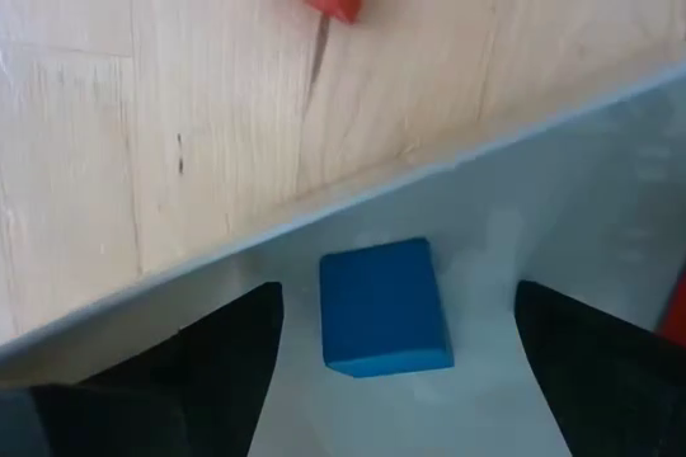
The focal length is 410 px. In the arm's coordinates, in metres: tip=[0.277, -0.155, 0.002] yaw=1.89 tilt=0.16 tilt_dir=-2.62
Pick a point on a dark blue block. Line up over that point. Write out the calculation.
Dark blue block: pixel (381, 310)
Going straight down, the gripper lands at: (394, 298)
Gap right in the image: about -0.003 m
Gap up in the image: about -0.003 m
Image right, in the arm's axes = (cos(yaw), sin(yaw)) = (cos(1.89), sin(1.89)) = (-0.314, 0.949)
Image up, in the arm's axes = (-sin(yaw), cos(yaw)) = (-0.949, -0.314)
Move = gap right * image right + gap up * image up = -0.003 * (-0.314, 0.949) + (-0.003) * (-0.949, -0.314) = (0.004, -0.002) m
Target = tip + move = (0.277, -0.155) + (0.004, -0.002) = (0.281, -0.157) m
Distance to move = sqrt(0.004^2 + (-0.002)^2) = 0.004 m
Lined up already (within 0.02 m)? 0.004 < 0.02, so yes
